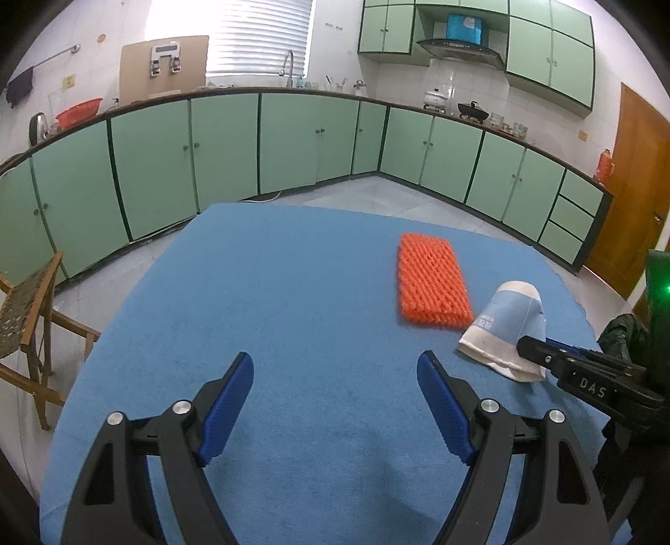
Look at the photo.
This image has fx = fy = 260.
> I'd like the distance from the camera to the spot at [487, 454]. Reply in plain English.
Looking through the camera, the spot at [487, 454] is about 1.9 in away.
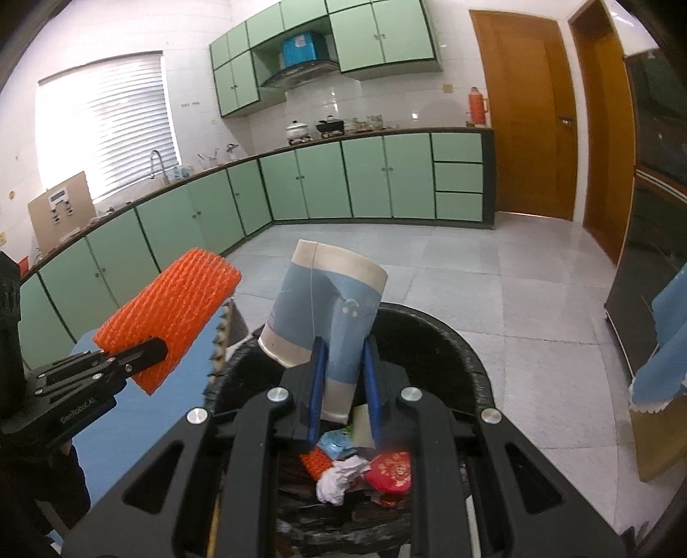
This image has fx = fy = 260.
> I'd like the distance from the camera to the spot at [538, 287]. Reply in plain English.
Looking through the camera, the spot at [538, 287] is about 42.6 in away.
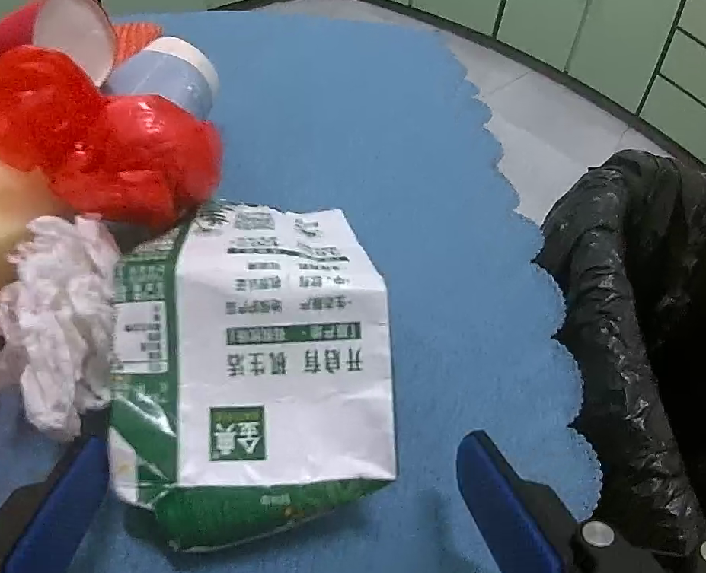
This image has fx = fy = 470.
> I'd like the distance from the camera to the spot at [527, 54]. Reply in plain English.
Looking through the camera, the spot at [527, 54] is about 70.1 in away.
